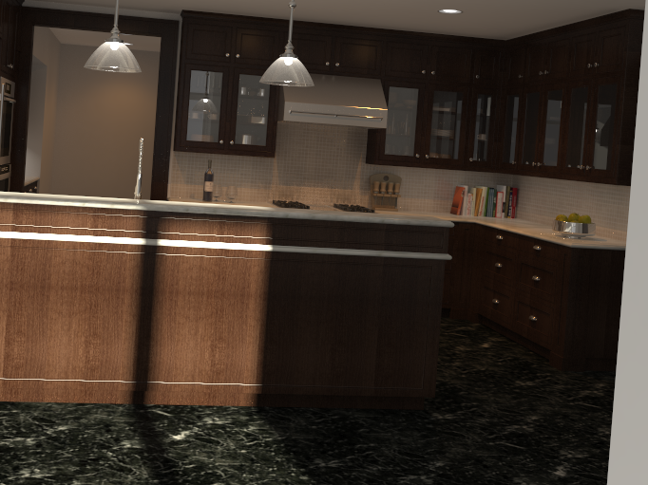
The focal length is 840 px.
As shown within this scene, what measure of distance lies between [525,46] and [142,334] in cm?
469

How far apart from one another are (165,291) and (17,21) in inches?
147

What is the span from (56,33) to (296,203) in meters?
4.07

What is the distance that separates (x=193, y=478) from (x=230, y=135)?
4.24 meters

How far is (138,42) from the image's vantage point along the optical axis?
9.89 meters

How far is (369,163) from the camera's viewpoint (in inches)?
312

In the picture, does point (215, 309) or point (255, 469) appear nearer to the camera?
point (255, 469)

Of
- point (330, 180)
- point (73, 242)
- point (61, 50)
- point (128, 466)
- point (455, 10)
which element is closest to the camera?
point (128, 466)

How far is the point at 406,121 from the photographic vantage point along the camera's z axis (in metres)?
7.78

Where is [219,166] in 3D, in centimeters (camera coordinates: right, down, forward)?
(-97, -71, 773)

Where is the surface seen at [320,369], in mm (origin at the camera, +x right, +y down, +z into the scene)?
(-23, 696, 4722)

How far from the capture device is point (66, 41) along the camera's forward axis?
33.7 ft

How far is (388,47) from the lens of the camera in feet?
25.1

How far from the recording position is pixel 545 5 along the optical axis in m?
6.01

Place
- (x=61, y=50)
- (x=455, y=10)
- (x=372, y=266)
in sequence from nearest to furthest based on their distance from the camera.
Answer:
(x=372, y=266), (x=455, y=10), (x=61, y=50)

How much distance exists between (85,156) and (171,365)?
22.8ft

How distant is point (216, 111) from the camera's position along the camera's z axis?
7.37 metres

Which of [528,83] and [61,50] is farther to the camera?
[61,50]

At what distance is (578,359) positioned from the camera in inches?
244

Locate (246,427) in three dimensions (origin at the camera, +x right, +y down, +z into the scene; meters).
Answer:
(-0.40, 0.94, 4.38)

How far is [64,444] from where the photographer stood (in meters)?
3.91

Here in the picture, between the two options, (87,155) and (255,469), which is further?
(87,155)

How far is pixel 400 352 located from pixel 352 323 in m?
0.33
